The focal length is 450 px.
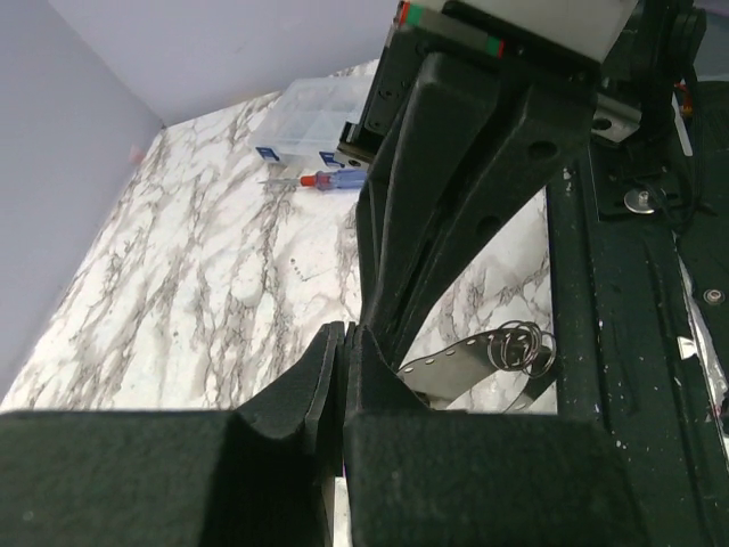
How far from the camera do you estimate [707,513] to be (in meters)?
0.254

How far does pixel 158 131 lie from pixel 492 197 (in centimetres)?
92.0

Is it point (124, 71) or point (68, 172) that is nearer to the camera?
point (68, 172)

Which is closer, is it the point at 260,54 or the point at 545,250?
the point at 545,250

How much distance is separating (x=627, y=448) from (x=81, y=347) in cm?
63.3

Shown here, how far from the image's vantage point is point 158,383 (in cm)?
49.5

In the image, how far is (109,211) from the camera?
30.82 inches

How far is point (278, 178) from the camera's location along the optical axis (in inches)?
24.02

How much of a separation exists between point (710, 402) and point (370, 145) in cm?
27.0

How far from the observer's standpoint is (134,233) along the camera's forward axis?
2.293ft

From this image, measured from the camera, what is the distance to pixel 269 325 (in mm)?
473

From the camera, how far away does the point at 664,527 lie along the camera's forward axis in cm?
25.9

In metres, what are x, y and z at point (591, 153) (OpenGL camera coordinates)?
(0.209, 0.118, -0.415)

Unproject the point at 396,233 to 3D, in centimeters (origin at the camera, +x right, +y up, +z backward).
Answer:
(1.0, 1.6, -15.4)

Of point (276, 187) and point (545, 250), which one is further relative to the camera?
point (276, 187)

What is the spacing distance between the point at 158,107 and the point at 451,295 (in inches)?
30.05

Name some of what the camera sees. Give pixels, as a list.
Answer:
- silvery holed strap (457, 362)

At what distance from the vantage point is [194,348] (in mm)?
501
